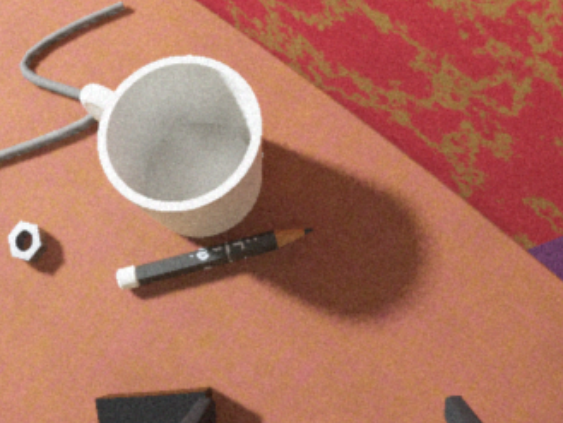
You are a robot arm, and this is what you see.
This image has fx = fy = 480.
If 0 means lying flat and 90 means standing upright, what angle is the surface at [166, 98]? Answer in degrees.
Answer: 88°
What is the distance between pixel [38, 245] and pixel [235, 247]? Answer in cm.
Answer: 11 centimetres
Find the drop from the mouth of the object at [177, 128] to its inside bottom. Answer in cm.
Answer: 6 centimetres
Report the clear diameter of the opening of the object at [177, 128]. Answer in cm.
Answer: 6 centimetres
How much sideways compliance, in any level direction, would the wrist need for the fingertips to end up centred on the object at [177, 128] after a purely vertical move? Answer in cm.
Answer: 12 centimetres
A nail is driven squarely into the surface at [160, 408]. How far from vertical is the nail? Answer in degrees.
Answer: 0°
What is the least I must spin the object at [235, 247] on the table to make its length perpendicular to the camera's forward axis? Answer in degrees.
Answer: 15°
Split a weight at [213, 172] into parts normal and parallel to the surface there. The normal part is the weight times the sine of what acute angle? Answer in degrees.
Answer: 90°
